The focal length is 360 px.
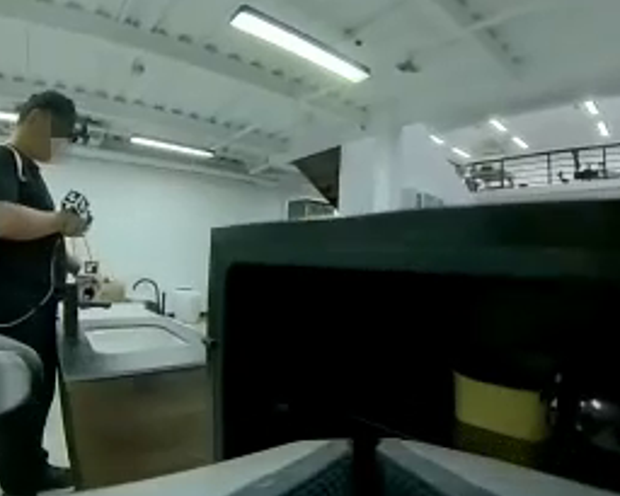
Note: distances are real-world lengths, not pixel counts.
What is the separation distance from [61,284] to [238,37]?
8.690ft

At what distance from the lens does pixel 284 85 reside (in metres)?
3.61

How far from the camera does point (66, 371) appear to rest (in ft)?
2.52

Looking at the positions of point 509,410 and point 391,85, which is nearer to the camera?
point 509,410

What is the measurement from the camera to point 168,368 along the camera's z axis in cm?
88.9

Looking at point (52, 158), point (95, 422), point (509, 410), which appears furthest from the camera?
point (52, 158)

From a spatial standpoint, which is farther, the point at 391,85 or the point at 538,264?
the point at 391,85

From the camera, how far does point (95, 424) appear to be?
77.1 cm

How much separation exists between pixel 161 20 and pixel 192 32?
287 millimetres

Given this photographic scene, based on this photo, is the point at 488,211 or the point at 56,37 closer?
the point at 488,211

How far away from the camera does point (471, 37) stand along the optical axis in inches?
88.40

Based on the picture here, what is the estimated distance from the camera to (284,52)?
3.11 meters

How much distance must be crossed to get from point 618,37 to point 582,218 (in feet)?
11.09

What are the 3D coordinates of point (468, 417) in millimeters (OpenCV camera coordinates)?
(137, 151, 282)

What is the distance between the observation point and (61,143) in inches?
51.44

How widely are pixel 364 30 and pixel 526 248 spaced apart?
3070mm

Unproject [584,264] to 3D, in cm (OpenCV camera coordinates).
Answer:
(10.1, 0.6, 11.1)

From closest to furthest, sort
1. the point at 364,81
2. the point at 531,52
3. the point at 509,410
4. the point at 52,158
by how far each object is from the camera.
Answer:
1. the point at 509,410
2. the point at 52,158
3. the point at 531,52
4. the point at 364,81

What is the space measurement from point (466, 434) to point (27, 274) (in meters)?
1.30

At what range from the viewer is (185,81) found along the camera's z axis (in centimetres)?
376.0

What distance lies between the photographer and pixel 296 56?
3.17 metres

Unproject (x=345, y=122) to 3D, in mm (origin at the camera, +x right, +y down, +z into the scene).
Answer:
(396, -1513, 4236)

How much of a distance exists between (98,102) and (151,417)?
4474 millimetres
